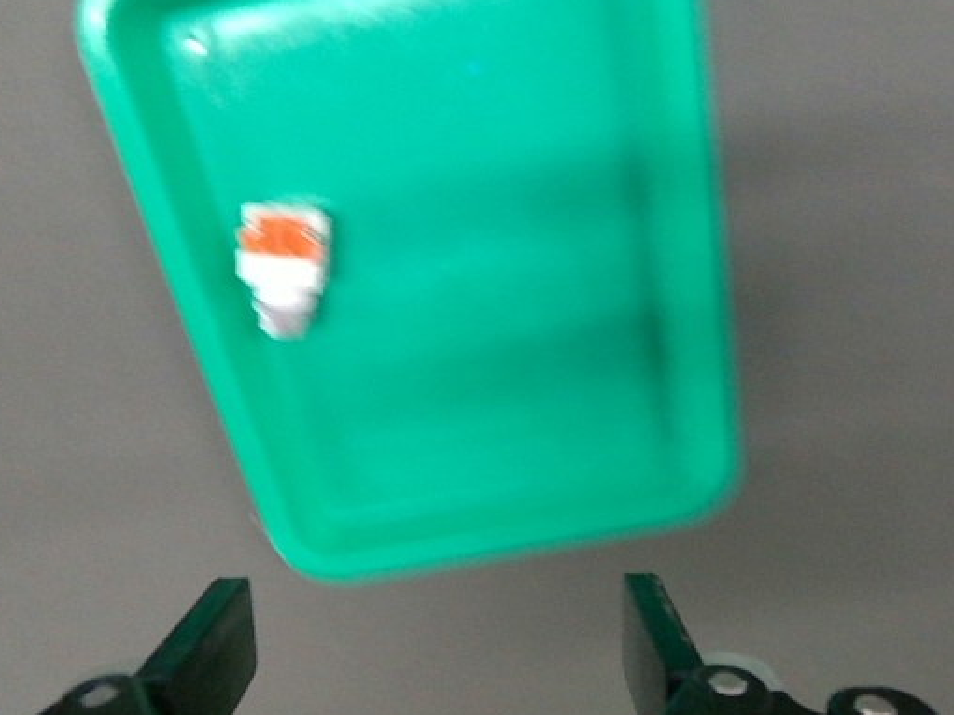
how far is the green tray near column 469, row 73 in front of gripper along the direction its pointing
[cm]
19.2 centimeters forward.
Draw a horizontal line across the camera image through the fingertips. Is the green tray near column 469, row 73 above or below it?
The green tray near column 469, row 73 appears above the fingertips in the camera image.
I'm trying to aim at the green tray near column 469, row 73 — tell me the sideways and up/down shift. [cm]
The offset is 0.2 centimeters to the right and 18.0 centimeters up.
